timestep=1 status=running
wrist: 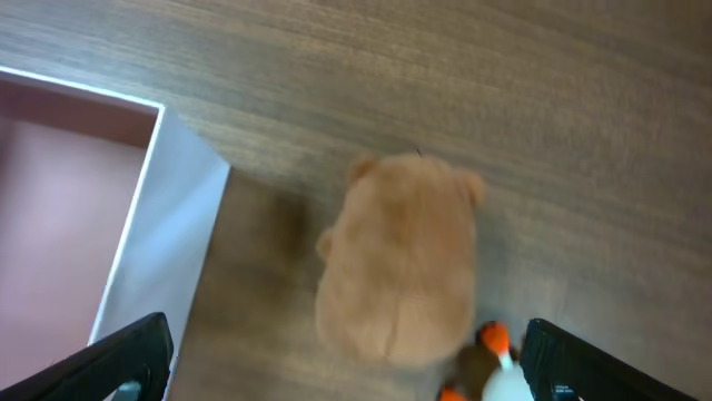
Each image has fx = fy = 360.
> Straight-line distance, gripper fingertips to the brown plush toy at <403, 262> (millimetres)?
56 millimetres
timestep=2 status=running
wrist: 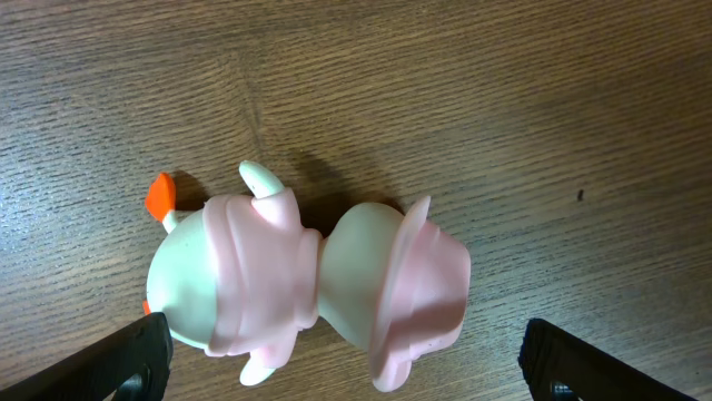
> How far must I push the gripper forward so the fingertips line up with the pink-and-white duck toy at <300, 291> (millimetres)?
21 millimetres
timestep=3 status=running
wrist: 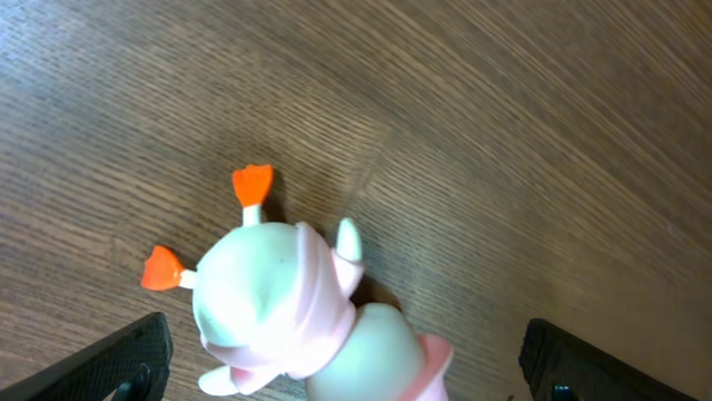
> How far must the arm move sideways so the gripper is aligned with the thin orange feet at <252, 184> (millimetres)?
left by 38 millimetres
